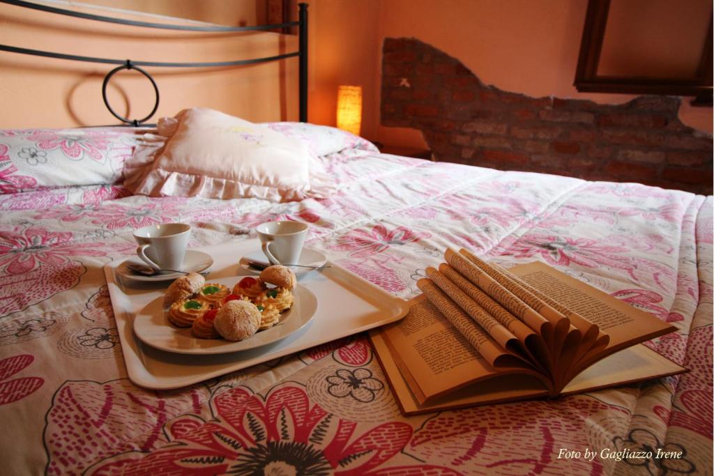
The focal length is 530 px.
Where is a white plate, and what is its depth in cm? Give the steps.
Position in the image: (190, 344)
Opposite edges: (137, 335), (312, 317)
Apparent size = √((312 - 137)² + (335 - 317)²) = 176 px
Actual size ≈ 16.7 cm
Depth = focal length · actual size / apparent size = 530 · 16.7 / 176 = 50.3 cm
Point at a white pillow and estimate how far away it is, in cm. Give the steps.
Position in the image: (223, 160)
Opposite edges: (134, 155), (324, 179)
Apparent size = √((324 - 134)² + (179 - 155)²) = 192 px
Actual size ≈ 43.7 cm
Depth = focal length · actual size / apparent size = 530 · 43.7 / 192 = 120.6 cm
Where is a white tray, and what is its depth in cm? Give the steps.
Position in the image: (327, 323)
Opposite edges: (119, 336), (402, 300)
Apparent size = √((402 - 119)² + (336 - 300)²) = 285 px
Actual size ≈ 30.6 cm
Depth = focal length · actual size / apparent size = 530 · 30.6 / 285 = 56.9 cm
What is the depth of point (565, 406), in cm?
46.5
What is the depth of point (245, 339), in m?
0.485
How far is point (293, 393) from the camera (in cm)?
46.8
